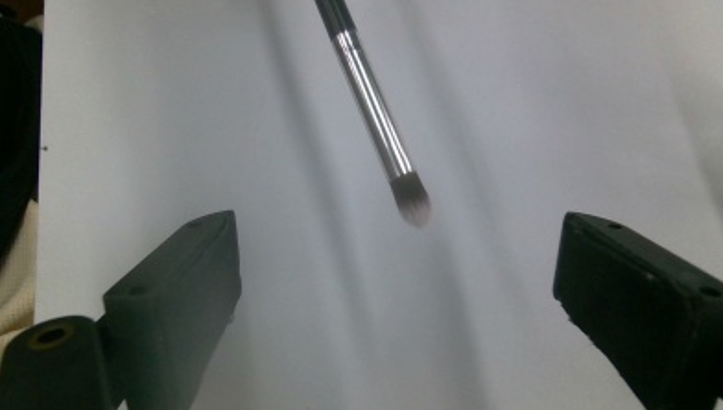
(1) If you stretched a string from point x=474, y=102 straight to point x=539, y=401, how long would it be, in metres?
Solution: 0.122 meters.
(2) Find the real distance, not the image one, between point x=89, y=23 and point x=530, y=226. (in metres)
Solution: 0.214 meters.
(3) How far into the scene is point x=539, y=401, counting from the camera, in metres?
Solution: 0.150 meters.
